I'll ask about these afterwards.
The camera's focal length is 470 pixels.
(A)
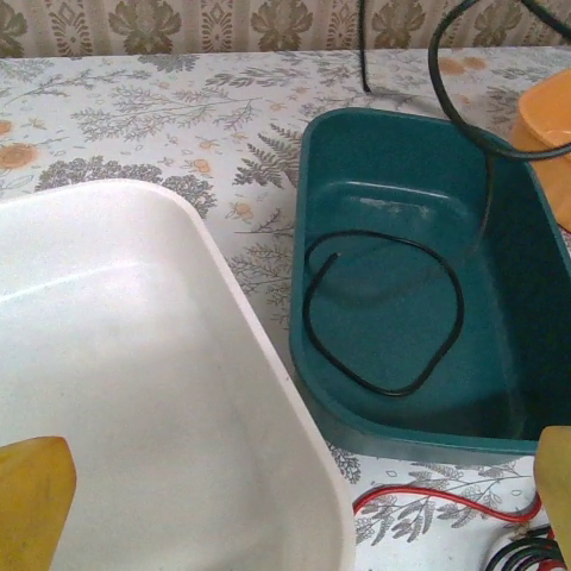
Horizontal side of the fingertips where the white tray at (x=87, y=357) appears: left
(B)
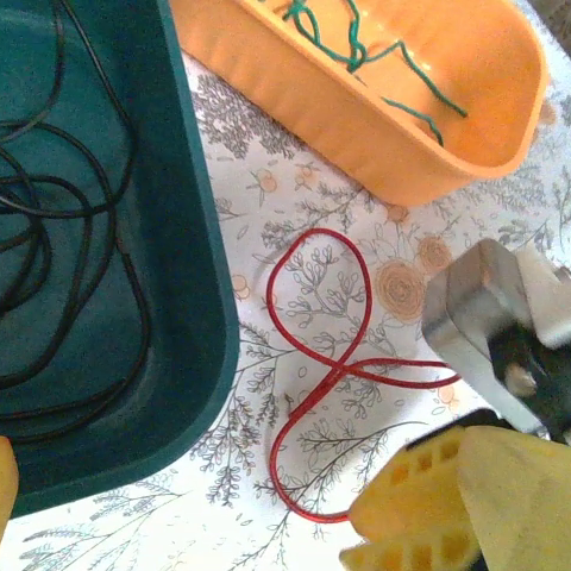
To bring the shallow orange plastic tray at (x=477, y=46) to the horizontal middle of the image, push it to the left.
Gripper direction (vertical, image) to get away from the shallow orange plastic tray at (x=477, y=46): down.
